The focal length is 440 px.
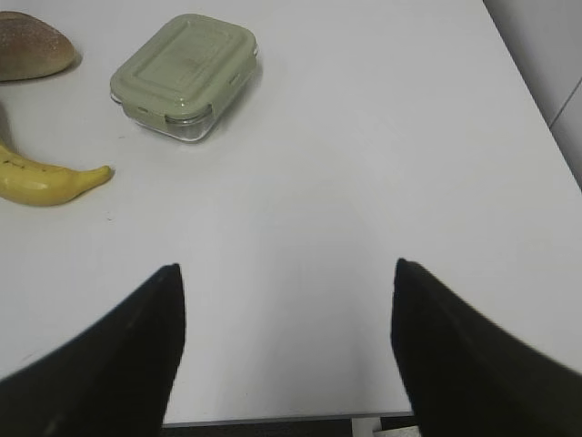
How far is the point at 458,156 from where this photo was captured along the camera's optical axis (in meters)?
0.443

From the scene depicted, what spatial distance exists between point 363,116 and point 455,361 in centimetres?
41.1

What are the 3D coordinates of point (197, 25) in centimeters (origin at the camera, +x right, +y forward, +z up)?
(-9.8, 46.3, 18.1)

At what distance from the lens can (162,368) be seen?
0.329 ft

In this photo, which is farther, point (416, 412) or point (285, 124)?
point (285, 124)

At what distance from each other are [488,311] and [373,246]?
0.336ft

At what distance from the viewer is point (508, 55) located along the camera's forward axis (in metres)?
0.531

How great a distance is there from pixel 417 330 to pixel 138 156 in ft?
1.286

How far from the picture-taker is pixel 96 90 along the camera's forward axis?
0.494 m

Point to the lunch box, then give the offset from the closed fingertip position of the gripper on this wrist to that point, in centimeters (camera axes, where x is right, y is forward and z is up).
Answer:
[184,75], offset (-10.1, 29.8, 14.4)

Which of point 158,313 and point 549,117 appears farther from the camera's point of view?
point 549,117

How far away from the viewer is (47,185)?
15.05 inches

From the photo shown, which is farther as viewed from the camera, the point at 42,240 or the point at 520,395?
the point at 42,240

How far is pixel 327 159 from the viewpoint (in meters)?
0.440

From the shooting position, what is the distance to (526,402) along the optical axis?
0.204 ft

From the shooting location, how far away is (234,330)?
34.3cm

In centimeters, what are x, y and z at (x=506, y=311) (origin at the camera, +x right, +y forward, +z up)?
(16.7, 35.3, -8.6)

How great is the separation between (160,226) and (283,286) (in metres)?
0.123
